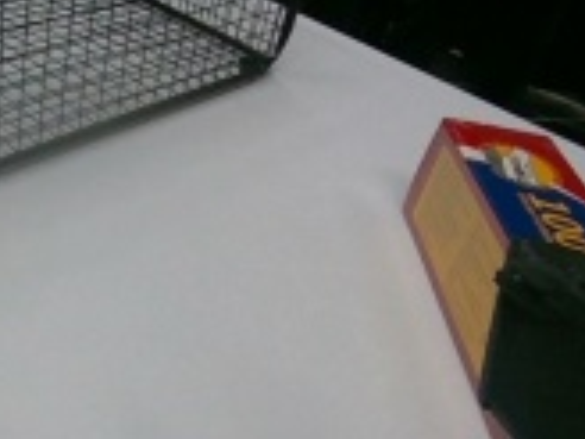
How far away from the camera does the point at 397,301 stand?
35.2cm

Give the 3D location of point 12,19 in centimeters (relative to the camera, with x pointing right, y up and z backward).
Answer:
(-18.0, 13.1, -48.1)

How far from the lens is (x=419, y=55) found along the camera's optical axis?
7.557ft

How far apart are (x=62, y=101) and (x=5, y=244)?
128 millimetres

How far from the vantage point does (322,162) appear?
1.427 ft

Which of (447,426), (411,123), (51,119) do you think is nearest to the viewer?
(447,426)

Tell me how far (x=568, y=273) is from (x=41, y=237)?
263 mm

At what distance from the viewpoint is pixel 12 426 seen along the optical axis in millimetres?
239

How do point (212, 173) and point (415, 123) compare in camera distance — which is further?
point (415, 123)

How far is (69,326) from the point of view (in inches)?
11.07

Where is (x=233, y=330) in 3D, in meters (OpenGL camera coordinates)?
(-0.024, -0.043, -0.307)

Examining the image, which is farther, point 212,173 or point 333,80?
point 333,80

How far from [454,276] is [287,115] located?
163 mm

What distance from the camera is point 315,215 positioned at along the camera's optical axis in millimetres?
389

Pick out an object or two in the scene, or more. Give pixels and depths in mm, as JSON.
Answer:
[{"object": "box", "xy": [515, 215], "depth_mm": 329}]

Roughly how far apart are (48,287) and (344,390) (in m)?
0.120

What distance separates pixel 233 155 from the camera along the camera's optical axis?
415 mm

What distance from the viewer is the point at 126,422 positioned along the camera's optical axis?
255 millimetres
